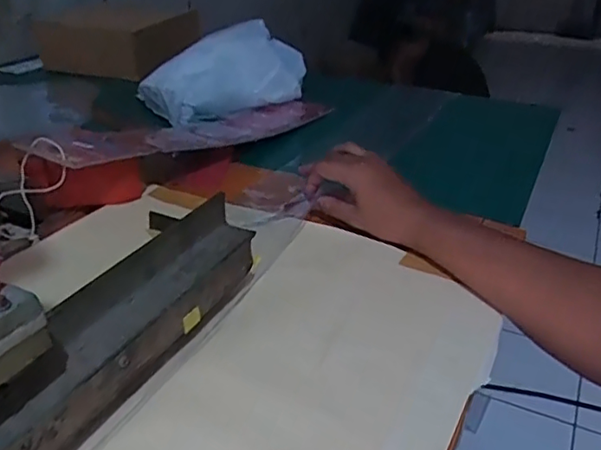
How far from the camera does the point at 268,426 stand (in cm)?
40.2

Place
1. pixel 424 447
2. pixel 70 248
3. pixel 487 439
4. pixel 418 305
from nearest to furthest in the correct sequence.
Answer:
pixel 424 447 → pixel 418 305 → pixel 70 248 → pixel 487 439

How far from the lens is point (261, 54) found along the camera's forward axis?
3.327ft

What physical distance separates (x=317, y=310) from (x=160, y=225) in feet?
0.620

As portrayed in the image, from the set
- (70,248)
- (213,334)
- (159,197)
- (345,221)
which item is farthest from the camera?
(159,197)

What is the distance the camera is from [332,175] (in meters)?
0.635

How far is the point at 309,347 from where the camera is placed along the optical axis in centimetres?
47.4

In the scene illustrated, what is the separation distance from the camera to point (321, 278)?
22.02 inches

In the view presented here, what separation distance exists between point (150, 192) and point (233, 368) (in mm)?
351

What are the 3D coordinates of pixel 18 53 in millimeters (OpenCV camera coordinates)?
(-886, -540, 1787)

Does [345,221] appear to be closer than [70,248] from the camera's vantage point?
No

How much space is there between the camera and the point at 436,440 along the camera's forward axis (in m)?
0.401

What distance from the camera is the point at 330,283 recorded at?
1.810ft

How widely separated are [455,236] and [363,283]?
0.340 feet

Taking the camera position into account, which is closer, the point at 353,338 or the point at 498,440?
the point at 353,338

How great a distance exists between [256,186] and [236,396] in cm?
37.5

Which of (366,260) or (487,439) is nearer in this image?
(366,260)

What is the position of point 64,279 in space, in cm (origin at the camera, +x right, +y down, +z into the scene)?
(-22.5, 5.2, 54.1)

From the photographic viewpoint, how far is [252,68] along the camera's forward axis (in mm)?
1001

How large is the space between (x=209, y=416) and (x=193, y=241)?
0.519 feet

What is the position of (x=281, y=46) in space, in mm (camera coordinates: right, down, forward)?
(-36, -329, 1047)

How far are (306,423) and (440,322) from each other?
0.544ft

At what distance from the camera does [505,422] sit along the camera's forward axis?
145.2cm
